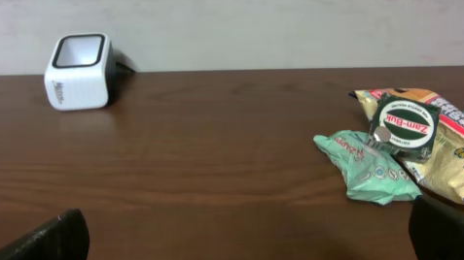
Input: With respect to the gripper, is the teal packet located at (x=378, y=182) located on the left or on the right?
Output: Right, as far as I can tell.
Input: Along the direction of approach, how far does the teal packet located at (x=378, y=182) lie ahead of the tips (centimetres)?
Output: 18.2 cm from the fingertips.
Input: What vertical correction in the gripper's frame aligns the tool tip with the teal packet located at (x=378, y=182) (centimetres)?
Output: Shift 11.5 cm down.
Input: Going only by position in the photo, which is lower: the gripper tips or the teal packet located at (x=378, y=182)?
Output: In the photo, the gripper tips appear lower than the teal packet located at (x=378, y=182).
